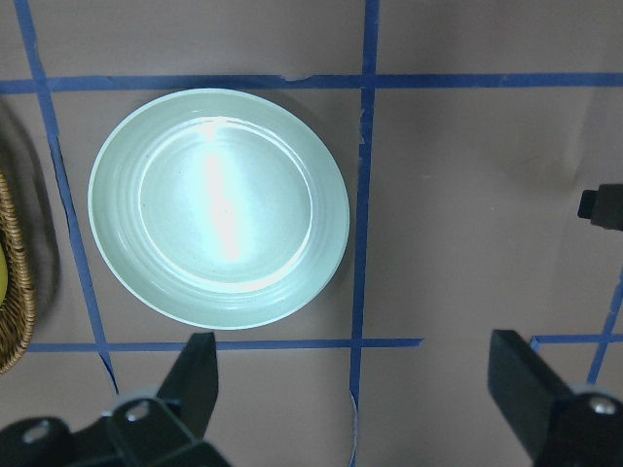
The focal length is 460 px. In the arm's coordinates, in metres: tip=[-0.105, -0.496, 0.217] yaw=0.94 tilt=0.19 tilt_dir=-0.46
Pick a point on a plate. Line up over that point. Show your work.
Plate: at (219, 211)
Going straight down, the gripper lands at: (330, 181)
Gap right in the image ~ -0.089 m
Gap up in the image ~ -0.026 m
Image right, in the arm's axes = (cos(yaw), sin(yaw)) = (cos(0.94), sin(0.94)) = (0.590, 0.808)
Image up, in the arm's axes = (-sin(yaw), cos(yaw)) = (-0.808, 0.590)
Move = gap right * image right + gap up * image up = -0.089 * (0.590, 0.808) + (-0.026) * (-0.808, 0.590) = (-0.032, -0.087) m
New position = tip + move = (-0.105, -0.496) + (-0.032, -0.087) = (-0.137, -0.583) m
Distance to move = sqrt((-0.032)**2 + (-0.087)**2) = 0.093 m
Lined up to begin with (within 0.02 m)? 0.093 >= 0.02, so no
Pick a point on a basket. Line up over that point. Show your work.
Basket: at (18, 305)
Going straight down, the gripper lands at: (330, 181)
Gap right in the image ~ -0.262 m
Gap up in the image ~ -0.099 m
Image right, in the arm's axes = (cos(yaw), sin(yaw)) = (cos(0.94), sin(0.94)) = (0.590, 0.808)
Image up, in the arm's axes = (-sin(yaw), cos(yaw)) = (-0.808, 0.590)
Move = gap right * image right + gap up * image up = -0.262 * (0.590, 0.808) + (-0.099) * (-0.808, 0.590) = (-0.075, -0.270) m
New position = tip + move = (-0.105, -0.496) + (-0.075, -0.270) = (-0.180, -0.766) m
Distance to move = sqrt((-0.075)**2 + (-0.270)**2) = 0.280 m
Lined up to begin with (within 0.02 m)? 0.280 >= 0.02, so no
